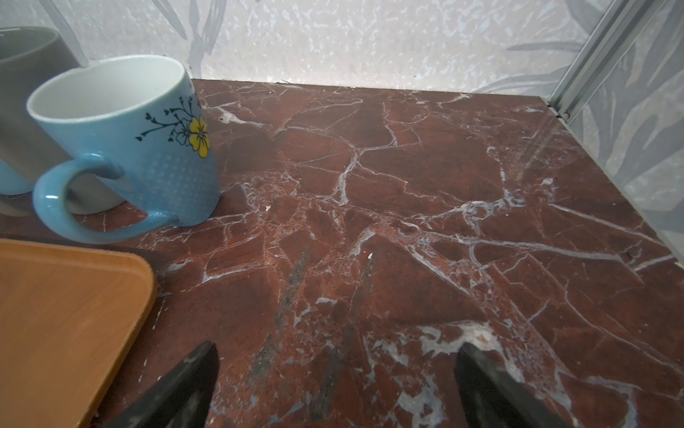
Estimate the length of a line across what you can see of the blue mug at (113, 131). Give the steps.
Real span ≈ 11.5 cm
Edges: (98, 62), (136, 236)
Apparent span = √((136 − 98)² + (236 − 62)²) = 178 px
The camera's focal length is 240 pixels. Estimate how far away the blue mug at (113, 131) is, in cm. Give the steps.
Depth = focal length × real span / apparent span = 240 × 11.5 / 178 = 15.5 cm
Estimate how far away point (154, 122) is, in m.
0.137
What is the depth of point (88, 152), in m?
0.132
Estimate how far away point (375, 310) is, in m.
0.168
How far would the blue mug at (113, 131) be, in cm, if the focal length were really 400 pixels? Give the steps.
Depth = focal length × real span / apparent span = 400 × 11.5 / 178 = 25.8 cm
